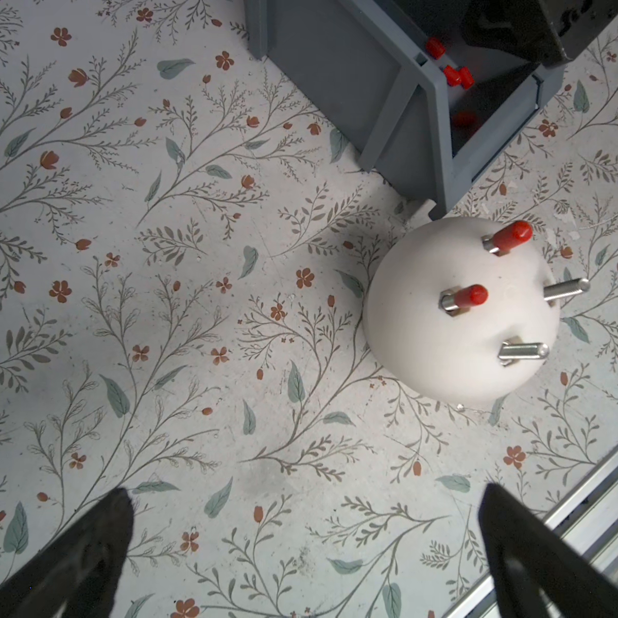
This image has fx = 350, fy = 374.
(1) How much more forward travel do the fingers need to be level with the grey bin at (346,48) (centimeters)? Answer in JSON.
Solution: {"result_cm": 22.9}
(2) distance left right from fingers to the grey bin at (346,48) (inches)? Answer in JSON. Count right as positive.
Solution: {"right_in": 1.3}
